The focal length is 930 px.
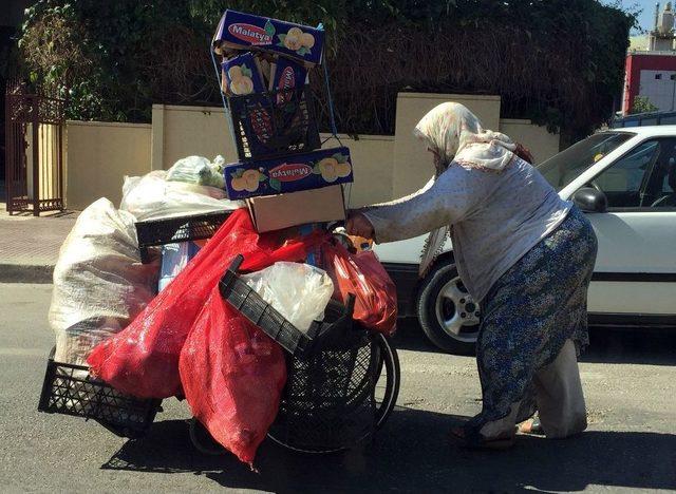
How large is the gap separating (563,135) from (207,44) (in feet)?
15.8

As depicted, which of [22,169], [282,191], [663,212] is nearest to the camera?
[282,191]

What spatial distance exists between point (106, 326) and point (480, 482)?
182cm

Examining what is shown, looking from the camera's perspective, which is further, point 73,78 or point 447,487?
point 73,78

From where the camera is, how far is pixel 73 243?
4.53 meters

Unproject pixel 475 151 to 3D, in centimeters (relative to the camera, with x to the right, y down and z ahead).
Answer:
(61, -42, 409)

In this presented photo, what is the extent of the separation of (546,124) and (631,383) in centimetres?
671

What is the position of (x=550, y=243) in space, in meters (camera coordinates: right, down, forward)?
(0.96, -0.02, 4.19)

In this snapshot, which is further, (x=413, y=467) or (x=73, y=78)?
(x=73, y=78)

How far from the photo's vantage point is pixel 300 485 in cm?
403

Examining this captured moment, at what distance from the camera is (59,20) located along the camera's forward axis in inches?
488

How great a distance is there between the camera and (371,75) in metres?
11.9

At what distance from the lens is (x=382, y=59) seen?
11.9 meters

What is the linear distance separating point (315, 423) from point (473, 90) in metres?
8.77

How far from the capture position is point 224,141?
12.4 metres

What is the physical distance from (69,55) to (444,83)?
5.06 metres

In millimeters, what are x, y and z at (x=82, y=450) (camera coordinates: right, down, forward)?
(-1206, 961, 4375)

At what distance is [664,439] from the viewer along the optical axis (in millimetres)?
4715

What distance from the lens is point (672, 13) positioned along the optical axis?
30484mm

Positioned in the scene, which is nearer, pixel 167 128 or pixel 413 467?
pixel 413 467

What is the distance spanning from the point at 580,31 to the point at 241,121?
8984mm

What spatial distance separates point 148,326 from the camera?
395 cm

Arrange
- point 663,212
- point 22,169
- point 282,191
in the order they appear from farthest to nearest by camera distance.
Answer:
point 22,169 > point 663,212 > point 282,191
